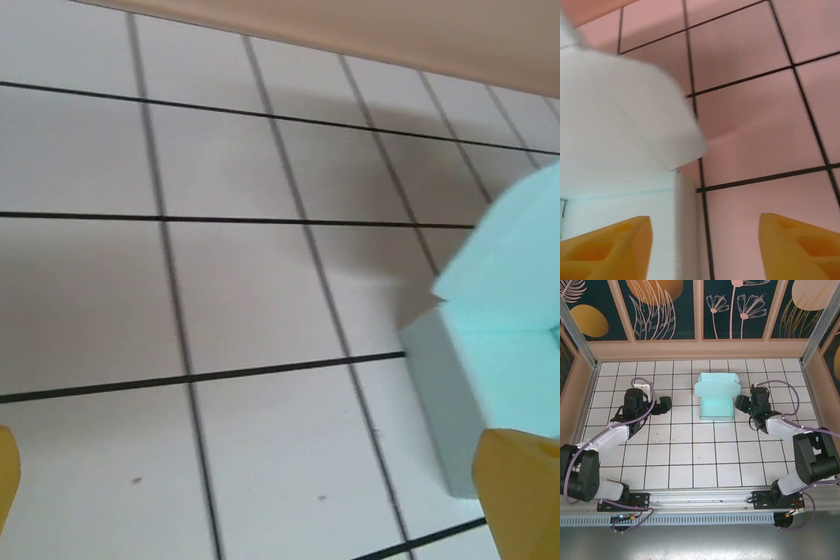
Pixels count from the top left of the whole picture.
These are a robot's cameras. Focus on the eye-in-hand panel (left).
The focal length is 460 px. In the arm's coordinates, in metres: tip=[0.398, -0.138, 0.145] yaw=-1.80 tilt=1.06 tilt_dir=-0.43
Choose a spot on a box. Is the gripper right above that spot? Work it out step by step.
Box: at (522, 350)
Where the gripper would land: (136, 515)
Error right in the image ≈ 0.263 m
Error up in the image ≈ 0.116 m
Image right, in the arm's axes = (cos(yaw), sin(yaw)) = (cos(-1.80), sin(-1.80)) = (-0.227, -0.974)
Image up, in the arm's axes = (-sin(yaw), cos(yaw)) = (0.974, -0.227)
Move = error right × image right + error up × image up = 0.263 × (-0.227, -0.974) + 0.116 × (0.974, -0.227) = (0.053, -0.282) m
Target = tip + move = (0.398, -0.138) + (0.053, -0.282) = (0.451, -0.420) m
Distance to move = √(0.053² + (-0.282)²) = 0.287 m
Lined up (within 0.02 m)? 0.287 ≥ 0.02, so no
